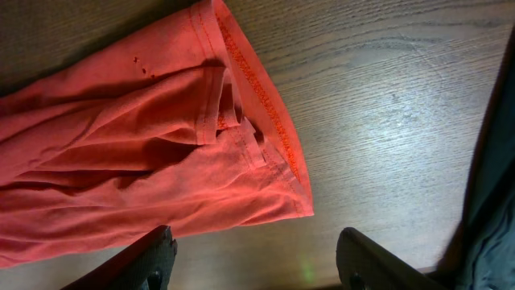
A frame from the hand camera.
**How far does the TCP still need to travel forward to reach the level of the red fabric at (149,140), in cm?**
11.8

**With respect to the gripper, is the red fabric at (149,140) located on the left or on the right?**
left

